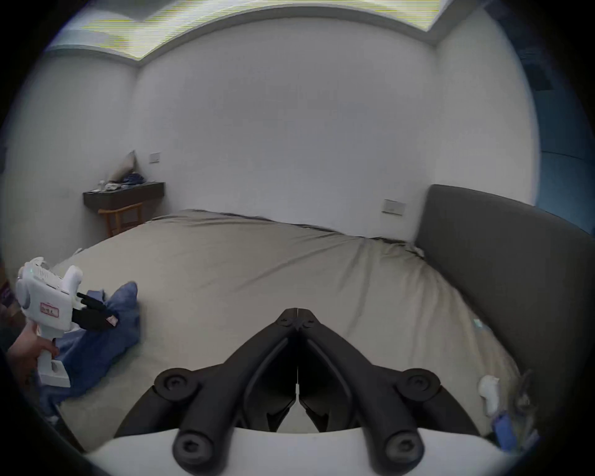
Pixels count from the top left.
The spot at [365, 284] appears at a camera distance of 0.659 m.
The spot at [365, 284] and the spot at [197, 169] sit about 1.487 m from each other.
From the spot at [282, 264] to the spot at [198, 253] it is 0.388 m.
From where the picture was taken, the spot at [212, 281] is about 0.562 m away.
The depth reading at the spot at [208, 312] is 0.427 m.
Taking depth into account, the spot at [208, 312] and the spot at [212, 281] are 0.155 m apart.
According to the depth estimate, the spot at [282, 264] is 0.740 m from the camera.
